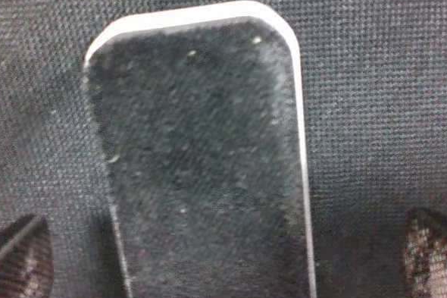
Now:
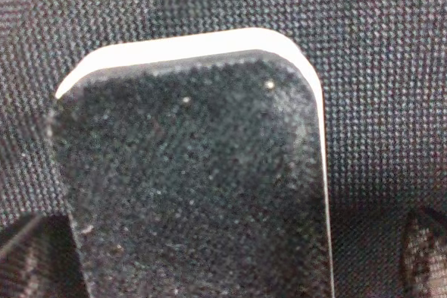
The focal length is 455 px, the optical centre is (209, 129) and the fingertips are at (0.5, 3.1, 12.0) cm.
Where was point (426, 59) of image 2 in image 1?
[385, 28]
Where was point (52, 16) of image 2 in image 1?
out of view
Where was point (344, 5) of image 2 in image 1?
out of view
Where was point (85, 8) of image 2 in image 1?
out of view
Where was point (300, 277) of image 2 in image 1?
[280, 197]
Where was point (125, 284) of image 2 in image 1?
[142, 205]
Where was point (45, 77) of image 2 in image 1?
[74, 44]
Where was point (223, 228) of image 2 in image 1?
[221, 158]
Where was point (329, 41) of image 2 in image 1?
[305, 13]
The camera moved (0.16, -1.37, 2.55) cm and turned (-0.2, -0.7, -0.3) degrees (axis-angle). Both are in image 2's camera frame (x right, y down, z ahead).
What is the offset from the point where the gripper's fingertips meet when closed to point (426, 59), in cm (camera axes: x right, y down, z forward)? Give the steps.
In image 1: (385, 28)
Lens distortion: small
With the camera's turn undone = (385, 28) rotated by (0.2, 0.7, 0.3) degrees = (392, 27)
Disparity in x = 392 − 426 = -34 px
Pixels from centre = 392 − 209 = 183 px
Depth = (focal length × move right − pixels from centre × move ahead) ÷ disparity = (455 × 0.16 − 183 × 2.55) ÷ (-34) = (72.8 − 466.65) ÷ (-34) = -393.85 ÷ (-34) = 11.6 cm
Right of the camera = (x − centre x) × depth ÷ focal length = (426 − 209) × 11.6 ÷ 455 = 5.5 cm
Down from the camera = (y − centre y) × depth ÷ focal length = (59 − 129) × 11.6 ÷ 455 = -1.8 cm
From the fingertips = (right, down, depth) − fingertips = (5.5, -1.8, 11.6) − (0.5, 3.1, 12.0) = (5.0, -4.9, -0.4) cm
Between the fingers? no
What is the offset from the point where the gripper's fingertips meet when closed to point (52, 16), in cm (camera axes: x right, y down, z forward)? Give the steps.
In image 1: out of view, so can't triangulate
Depth by eye ≈ 11.3 cm
Right of the camera = (x − centre x) × depth ÷ focal length = (52 − 209) × 11.3 ÷ 455 = -3.9 cm
Down from the camera = (y − centre y) × depth ÷ focal length = (16 − 129) × 11.3 ÷ 455 = -2.8 cm
From the fingertips = (right, down, depth) − fingertips = (-3.9, -2.8, 11.3) − (0.5, 3.1, 12.0) = (-4.4, -5.9, -0.7) cm
Between the fingers? no
